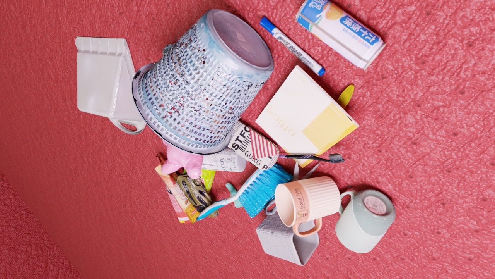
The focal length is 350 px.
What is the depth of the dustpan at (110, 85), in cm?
101.0
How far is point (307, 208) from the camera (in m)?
0.67
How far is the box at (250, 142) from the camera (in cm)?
77.4
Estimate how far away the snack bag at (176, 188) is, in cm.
102.3
